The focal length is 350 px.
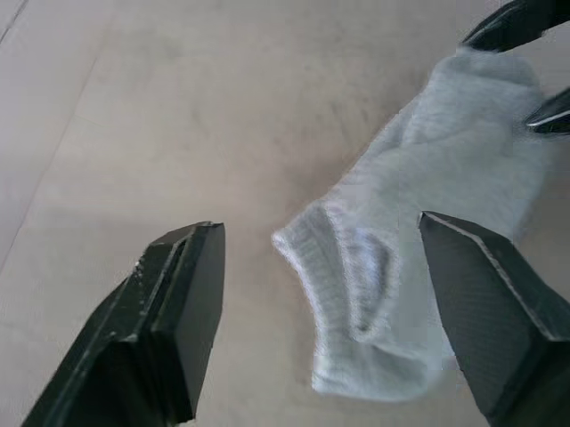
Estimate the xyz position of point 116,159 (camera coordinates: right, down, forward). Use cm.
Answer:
(-6.8, -2.1, 14.0)

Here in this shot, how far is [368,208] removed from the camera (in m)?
0.13

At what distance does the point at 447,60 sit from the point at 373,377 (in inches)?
5.71

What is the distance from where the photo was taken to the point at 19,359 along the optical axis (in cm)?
10.9

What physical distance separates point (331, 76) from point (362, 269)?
0.11m

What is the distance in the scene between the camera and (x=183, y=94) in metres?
0.16

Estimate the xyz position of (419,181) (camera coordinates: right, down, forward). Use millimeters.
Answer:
(52, -13, 139)

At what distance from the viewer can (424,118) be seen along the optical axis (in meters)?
0.16

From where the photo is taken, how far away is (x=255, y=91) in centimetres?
16.8

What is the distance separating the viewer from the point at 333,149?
0.17 metres

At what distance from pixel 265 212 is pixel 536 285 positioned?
0.10 meters

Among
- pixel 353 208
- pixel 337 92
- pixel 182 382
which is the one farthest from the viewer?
pixel 337 92

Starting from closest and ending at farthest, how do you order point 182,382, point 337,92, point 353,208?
1. point 182,382
2. point 353,208
3. point 337,92

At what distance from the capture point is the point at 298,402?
130 mm

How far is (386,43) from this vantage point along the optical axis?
20.5 centimetres

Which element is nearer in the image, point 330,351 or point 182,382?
point 182,382

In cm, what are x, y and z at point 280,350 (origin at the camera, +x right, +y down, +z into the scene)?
(-0.3, 5.2, 13.4)

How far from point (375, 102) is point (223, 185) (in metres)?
0.10

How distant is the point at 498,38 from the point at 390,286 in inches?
6.14

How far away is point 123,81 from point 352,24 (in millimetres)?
130

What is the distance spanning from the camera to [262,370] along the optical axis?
0.424 ft

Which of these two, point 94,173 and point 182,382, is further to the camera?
point 94,173
